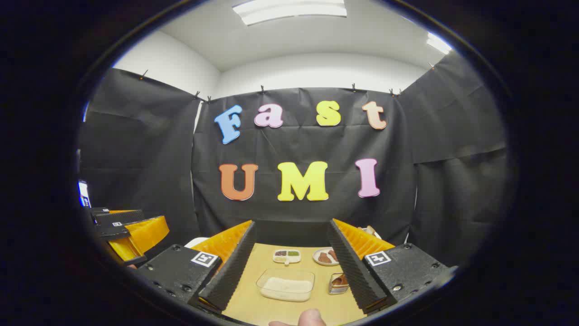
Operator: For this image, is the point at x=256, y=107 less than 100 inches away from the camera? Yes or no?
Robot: Yes
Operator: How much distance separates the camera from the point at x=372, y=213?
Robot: 35.4 inches
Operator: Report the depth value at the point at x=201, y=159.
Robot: 38.9 inches
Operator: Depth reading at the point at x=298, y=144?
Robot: 42.2 inches
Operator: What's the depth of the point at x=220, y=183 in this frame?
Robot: 40.8 inches
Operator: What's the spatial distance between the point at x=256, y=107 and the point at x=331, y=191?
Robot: 38.8 inches
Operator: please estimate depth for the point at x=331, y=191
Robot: 38.5 inches
